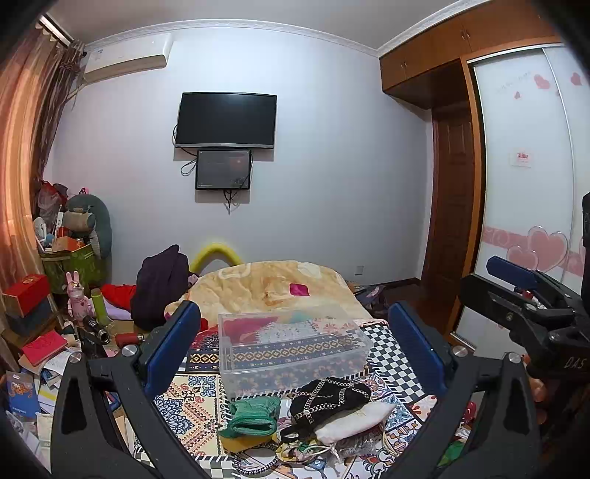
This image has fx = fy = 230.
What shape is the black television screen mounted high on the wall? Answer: The television screen is rectangular.
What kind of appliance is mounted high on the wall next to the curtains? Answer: A white air conditioner
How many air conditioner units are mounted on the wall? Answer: One
Let me know the depth of pixel (222, 104). I need it in cm. Just the number. Answer: 138
